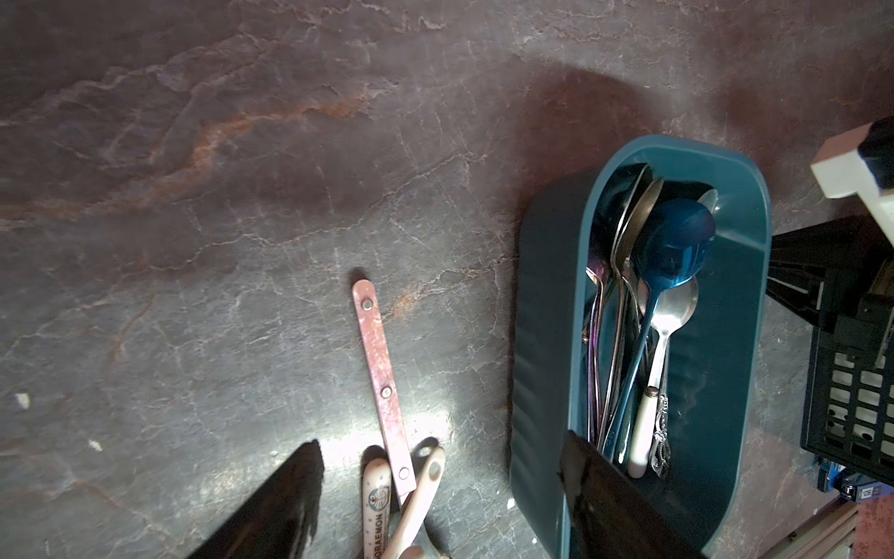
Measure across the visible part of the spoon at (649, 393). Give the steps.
Physical span ≈ 14.2 cm
Endpoints: (627, 468), (682, 284)
Span in the image = sqrt((682 - 627)^2 + (468 - 284)^2) = 192 px
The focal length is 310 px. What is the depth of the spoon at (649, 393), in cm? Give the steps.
Distance from the camera = focal length * physical span / span in the image = 310 * 14.2 / 192 = 22.9 cm
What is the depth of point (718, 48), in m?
0.26
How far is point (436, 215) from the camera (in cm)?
18.1
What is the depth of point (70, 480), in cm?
13.0
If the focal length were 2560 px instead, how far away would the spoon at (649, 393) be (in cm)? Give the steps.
Distance from the camera = focal length * physical span / span in the image = 2560 * 14.2 / 192 = 189.3 cm
